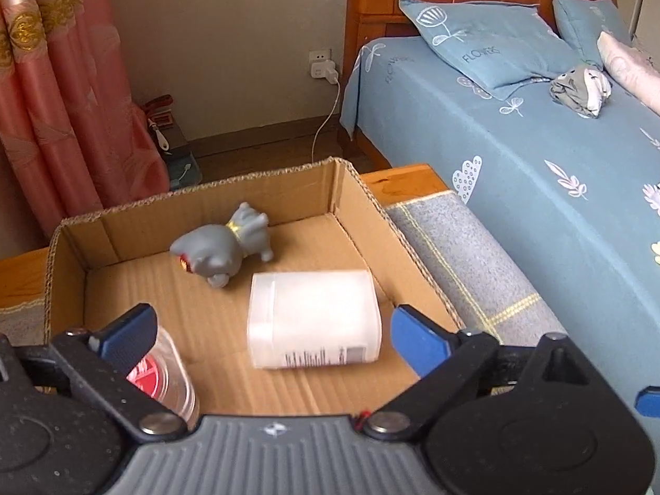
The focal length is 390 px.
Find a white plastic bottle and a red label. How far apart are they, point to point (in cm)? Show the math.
White plastic bottle: at (313, 318), depth ≈ 23.8 cm
Red label: at (146, 376), depth ≈ 20.9 cm
Offset across the image ≈ 10.5 cm
Depth offset = 23.8 - 20.9 = 2.9 cm
Total distance = √(offset across the image² + depth offset²) = √(10.5² + 2.9²) = 10.9 cm
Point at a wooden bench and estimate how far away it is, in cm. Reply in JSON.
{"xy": [405, 179], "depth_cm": 42.9}
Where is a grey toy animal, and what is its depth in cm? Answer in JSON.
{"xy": [222, 250], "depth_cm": 28.8}
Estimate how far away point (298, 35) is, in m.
1.207
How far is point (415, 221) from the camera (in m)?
0.381
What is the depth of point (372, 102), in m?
1.099
